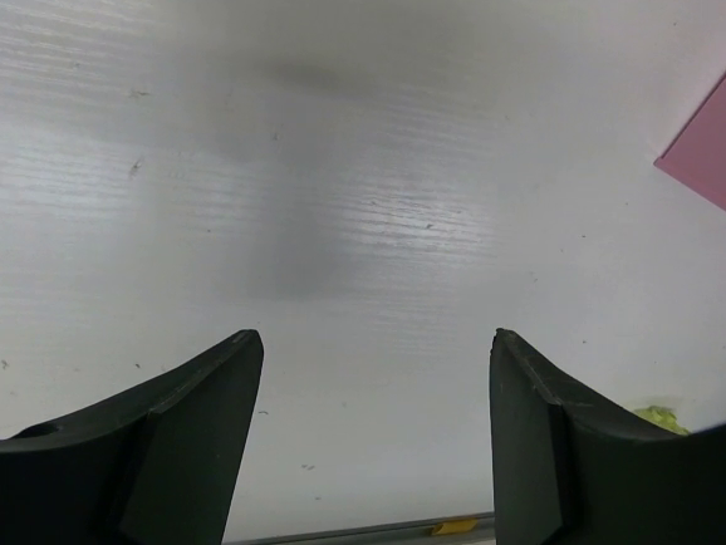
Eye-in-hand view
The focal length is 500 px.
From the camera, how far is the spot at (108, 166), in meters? 0.173 meters
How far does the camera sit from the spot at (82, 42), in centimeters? 15.1 centimeters
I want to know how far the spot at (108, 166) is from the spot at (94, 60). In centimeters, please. 3.4 centimeters
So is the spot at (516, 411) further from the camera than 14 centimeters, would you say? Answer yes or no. no
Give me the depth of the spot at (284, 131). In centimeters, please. 18.1 centimeters
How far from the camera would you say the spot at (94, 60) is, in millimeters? 154 millimeters
